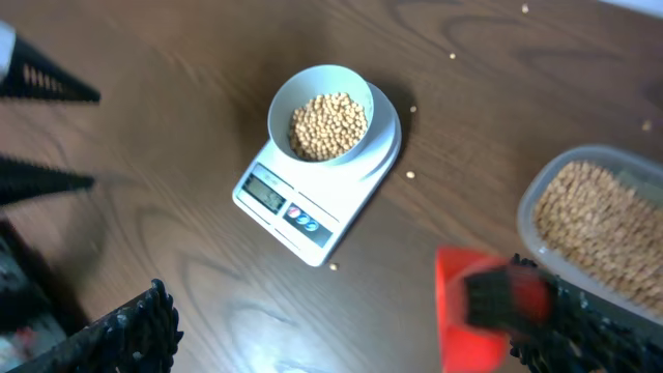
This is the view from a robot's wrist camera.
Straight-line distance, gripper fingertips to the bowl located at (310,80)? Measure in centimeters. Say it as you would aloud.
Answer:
thirty-four centimetres
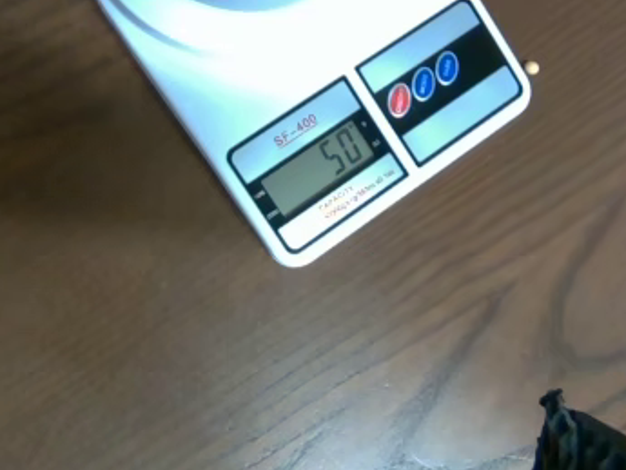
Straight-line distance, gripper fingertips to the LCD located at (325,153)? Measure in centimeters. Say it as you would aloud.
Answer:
nineteen centimetres
